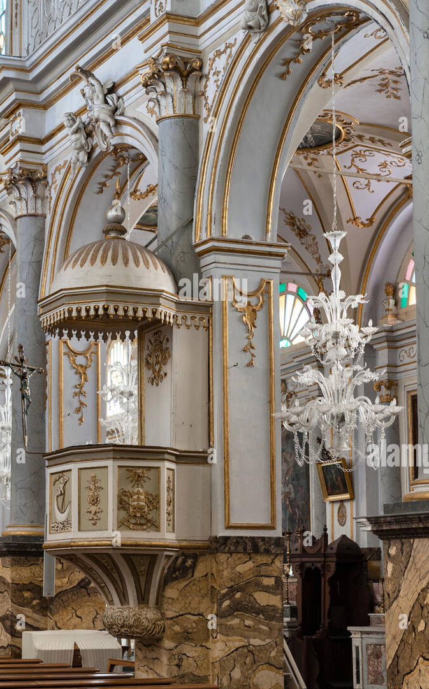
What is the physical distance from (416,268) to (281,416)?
10.3ft

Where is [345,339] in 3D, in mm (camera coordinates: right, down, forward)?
(1398, -55, 13081)

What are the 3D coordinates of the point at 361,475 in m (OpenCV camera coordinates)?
(2.15, 1.91, 17.90)

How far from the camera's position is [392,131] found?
1578cm

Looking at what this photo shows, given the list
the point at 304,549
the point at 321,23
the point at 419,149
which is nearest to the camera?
the point at 419,149

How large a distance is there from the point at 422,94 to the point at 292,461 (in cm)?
1355

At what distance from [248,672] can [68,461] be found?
214 centimetres

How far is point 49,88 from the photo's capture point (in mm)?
13632

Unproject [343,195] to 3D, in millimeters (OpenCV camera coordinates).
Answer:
(1850, -2143, 17526)

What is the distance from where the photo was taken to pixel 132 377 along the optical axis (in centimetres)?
1665

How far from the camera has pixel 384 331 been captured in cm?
1775

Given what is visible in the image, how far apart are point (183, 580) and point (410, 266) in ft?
31.1

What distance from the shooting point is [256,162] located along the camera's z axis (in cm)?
1024

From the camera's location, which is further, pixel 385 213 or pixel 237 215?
pixel 385 213

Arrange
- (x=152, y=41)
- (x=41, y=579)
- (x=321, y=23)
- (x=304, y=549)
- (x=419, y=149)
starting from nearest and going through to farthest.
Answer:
(x=419, y=149) → (x=321, y=23) → (x=152, y=41) → (x=41, y=579) → (x=304, y=549)

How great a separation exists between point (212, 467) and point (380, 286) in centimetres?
899

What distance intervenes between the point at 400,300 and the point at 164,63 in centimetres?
849

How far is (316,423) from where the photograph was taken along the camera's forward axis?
1329 cm

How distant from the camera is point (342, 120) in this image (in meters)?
15.3

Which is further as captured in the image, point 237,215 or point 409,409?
point 409,409

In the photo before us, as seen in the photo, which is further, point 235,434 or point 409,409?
point 409,409

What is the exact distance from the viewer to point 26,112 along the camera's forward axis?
14.0 meters

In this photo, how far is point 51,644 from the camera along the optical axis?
12.0 meters
